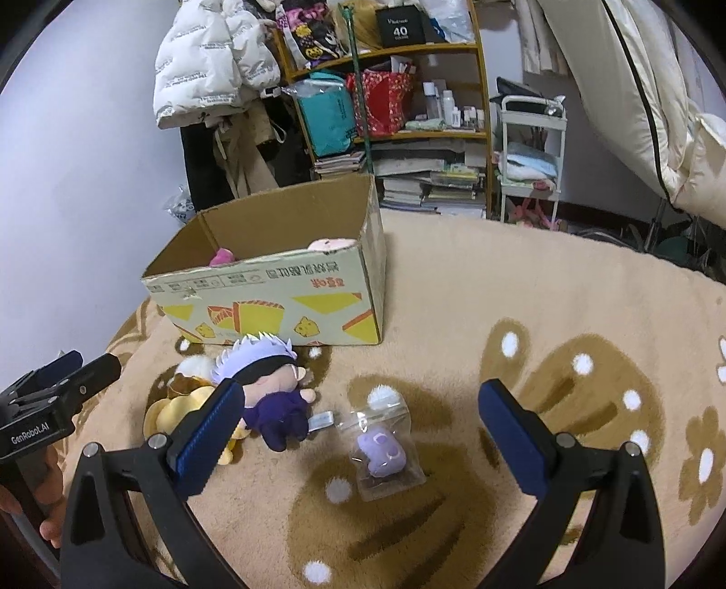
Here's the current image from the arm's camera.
Taking the bagged purple toy at column 381, row 453 as the reference, how far behind it is pixel column 323, row 361 in depth? No need to be exact. Answer: 78 mm
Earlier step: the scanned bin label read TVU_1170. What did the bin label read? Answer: The bin label read TVU_1170.
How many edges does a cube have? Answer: A cube has 12 edges.
How far back from the lens is pixel column 448, row 70? No need to be exact. Answer: 798 mm
What's the distance to the white cart at column 531, row 154 from the camera position? No need to be exact. Answer: 700 mm
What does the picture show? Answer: It shows a gripper over a tan blanket with plush toys, a small clear bag and an open cardboard box.
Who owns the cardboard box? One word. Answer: Unknown
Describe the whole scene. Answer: A gripper with dark jaws and blue pads is over a tan, patterned fuzzy blanket with plush toys and a small bagged purple item on it. An open cardboard box stands behind the toys. In the background are a cluttered shelf, a small white cart and hanging clothes.
